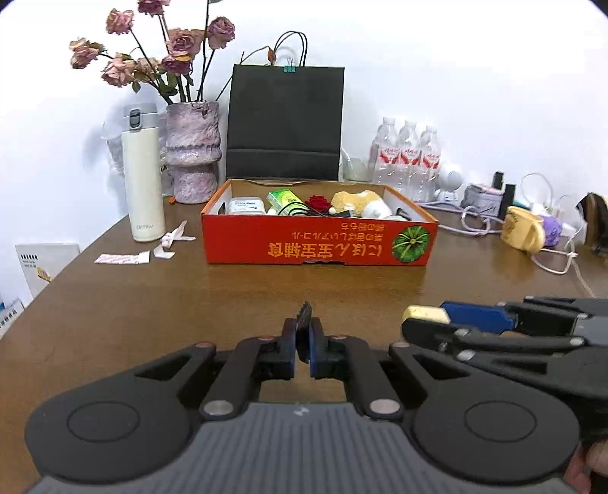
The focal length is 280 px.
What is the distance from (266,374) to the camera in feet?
0.296

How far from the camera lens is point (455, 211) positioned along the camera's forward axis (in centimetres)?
70.6

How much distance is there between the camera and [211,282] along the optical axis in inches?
13.28

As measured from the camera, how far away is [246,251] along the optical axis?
0.368 metres

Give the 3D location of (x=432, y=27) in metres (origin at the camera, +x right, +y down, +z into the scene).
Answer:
(0.366, -0.638, 0.541)

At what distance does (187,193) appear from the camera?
0.618 meters

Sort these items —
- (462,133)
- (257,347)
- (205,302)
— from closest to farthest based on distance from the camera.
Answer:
(257,347) < (205,302) < (462,133)

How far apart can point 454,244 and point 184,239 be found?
49.1 cm

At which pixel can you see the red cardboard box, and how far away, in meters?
[319, 243], 0.370 meters

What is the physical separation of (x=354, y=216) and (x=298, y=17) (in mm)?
538

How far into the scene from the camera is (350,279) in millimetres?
361

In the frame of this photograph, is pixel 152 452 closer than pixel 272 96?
Yes

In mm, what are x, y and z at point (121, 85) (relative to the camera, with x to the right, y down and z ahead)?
(-352, -330, 394)

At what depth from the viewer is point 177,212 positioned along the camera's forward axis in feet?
1.883

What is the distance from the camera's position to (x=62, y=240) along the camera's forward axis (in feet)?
2.433

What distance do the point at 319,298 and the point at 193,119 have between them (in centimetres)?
47.6

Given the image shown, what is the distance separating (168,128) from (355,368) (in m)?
0.653

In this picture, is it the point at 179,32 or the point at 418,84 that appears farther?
the point at 418,84
